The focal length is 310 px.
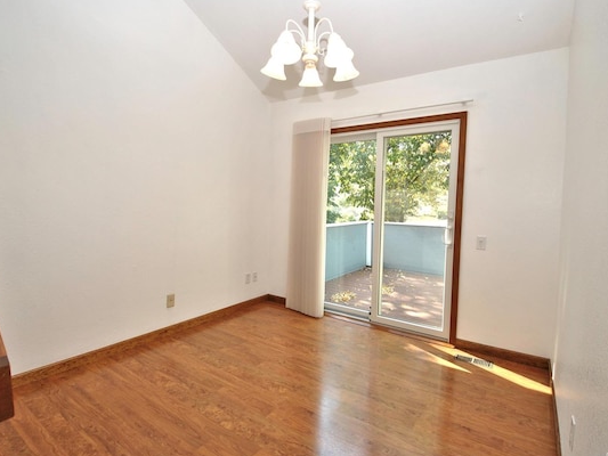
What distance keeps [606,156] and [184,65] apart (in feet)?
10.8

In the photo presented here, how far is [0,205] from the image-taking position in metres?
2.13

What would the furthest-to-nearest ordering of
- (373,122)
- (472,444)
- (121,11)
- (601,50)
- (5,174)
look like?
(373,122) > (121,11) > (5,174) > (472,444) > (601,50)

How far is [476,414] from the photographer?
197cm

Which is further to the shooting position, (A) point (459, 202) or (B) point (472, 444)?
(A) point (459, 202)

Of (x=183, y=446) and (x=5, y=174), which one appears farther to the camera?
(x=5, y=174)

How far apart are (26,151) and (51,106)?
0.37m

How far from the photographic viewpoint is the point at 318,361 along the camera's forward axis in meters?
2.63

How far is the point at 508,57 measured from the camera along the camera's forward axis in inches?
100

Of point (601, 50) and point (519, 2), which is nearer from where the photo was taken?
point (601, 50)

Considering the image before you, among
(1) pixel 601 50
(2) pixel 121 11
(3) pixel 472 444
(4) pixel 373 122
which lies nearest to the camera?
(1) pixel 601 50

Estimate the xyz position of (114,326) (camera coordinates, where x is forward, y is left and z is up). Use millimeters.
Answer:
(2750, 1610, -840)

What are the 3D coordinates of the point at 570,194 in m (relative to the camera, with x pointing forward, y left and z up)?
(1.87, -1.64, 0.21)

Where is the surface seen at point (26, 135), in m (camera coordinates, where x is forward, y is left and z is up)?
(2.20, 1.89, 0.64)

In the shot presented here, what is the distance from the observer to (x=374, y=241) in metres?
3.37

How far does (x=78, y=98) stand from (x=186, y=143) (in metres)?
0.92

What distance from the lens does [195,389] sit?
7.40 ft

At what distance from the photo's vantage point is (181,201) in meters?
3.16

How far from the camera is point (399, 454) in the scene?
166cm

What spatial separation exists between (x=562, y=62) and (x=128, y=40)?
3.51m

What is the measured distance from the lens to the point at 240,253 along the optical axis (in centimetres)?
384

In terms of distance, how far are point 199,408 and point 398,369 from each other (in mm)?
1498

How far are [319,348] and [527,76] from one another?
2.90m
